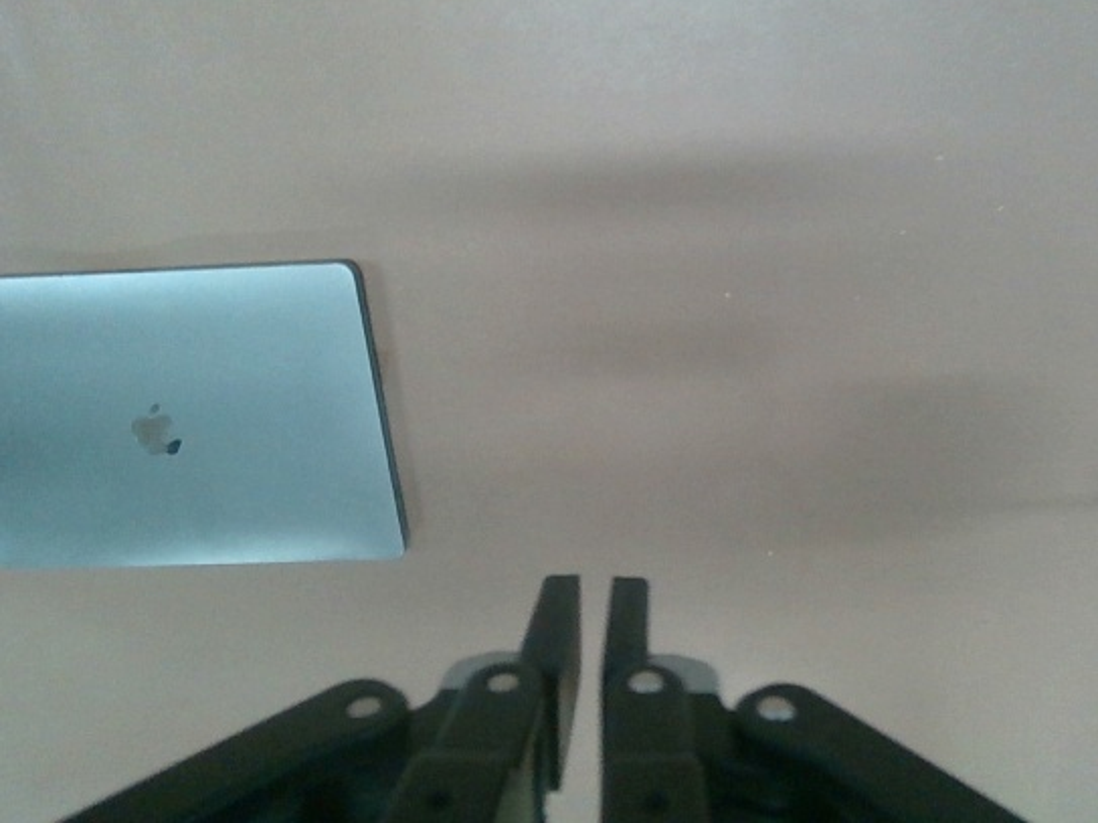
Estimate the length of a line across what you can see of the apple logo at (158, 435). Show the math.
Physical size ≈ 3.1 cm
Opposite edges: (143, 418), (175, 454)
Size in the image = √((175 − 143)² + (454 − 418)²) = 48 px
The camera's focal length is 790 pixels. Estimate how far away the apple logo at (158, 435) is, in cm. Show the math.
Depth = focal length × physical size / size in the image = 790 × 3.1 / 48 = 51.0 cm
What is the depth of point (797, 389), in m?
0.508
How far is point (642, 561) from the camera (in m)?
0.553
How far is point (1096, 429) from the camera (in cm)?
51.4
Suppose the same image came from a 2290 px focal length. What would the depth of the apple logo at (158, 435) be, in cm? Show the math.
Depth = focal length × physical size / size in the image = 2290 × 3.1 / 48 = 147.9 cm
